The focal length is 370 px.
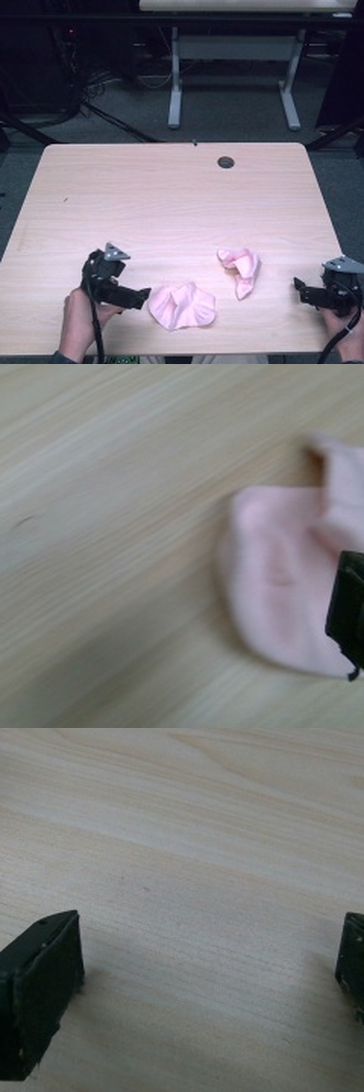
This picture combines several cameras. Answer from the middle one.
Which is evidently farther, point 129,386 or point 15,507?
point 129,386

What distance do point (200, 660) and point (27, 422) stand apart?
0.420 ft

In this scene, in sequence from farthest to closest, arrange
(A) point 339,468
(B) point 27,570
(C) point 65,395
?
(A) point 339,468 > (C) point 65,395 > (B) point 27,570

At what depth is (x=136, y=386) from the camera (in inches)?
7.07

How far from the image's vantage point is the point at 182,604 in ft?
0.51

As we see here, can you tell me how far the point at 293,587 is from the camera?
162 millimetres

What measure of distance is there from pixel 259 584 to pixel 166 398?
9.9 cm

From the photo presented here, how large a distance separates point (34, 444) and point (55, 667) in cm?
9.7

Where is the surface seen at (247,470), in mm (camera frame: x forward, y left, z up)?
(181, -29, 35)

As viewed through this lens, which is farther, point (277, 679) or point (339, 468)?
point (339, 468)

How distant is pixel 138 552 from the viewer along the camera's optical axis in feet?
0.51

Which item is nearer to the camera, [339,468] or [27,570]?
[27,570]

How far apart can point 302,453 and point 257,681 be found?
0.357 feet

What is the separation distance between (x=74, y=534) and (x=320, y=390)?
150 millimetres

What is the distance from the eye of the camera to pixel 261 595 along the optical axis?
15.5cm

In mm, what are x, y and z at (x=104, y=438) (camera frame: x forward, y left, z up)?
(167, 36, 50)

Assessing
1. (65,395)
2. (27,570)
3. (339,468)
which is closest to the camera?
(27,570)

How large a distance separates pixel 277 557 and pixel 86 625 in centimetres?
8.5

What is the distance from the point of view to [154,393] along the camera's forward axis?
7.12 inches

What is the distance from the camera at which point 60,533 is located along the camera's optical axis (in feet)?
0.49

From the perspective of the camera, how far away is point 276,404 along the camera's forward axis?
19.7cm

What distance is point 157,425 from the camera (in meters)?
0.18

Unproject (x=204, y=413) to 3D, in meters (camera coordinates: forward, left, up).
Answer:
(0.184, -0.010, 0.064)
